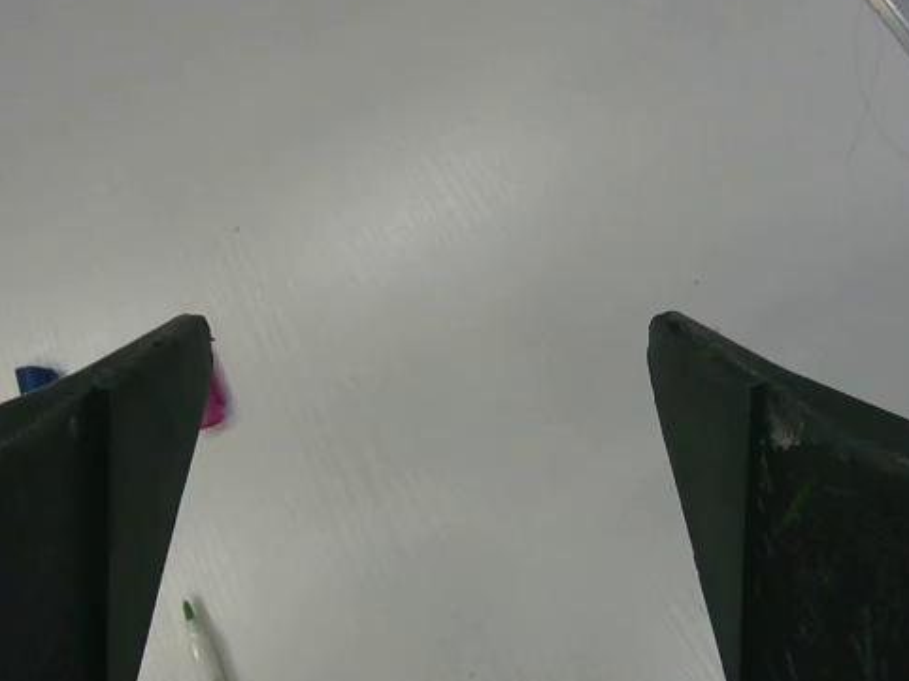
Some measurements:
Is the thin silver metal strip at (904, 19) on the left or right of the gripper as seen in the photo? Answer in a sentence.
With respect to the fingers, the thin silver metal strip at (904, 19) is located on the right.
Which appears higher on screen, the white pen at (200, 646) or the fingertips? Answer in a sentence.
The fingertips are higher in the picture.
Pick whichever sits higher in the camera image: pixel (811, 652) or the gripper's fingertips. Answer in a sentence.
In the camera image, the gripper's fingertips appear higher than pixel (811, 652).
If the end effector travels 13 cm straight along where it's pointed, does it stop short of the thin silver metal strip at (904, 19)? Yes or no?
yes
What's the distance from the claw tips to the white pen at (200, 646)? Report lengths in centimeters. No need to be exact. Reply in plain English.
Distance from the fingertips to the white pen at (200, 646): 20 cm.
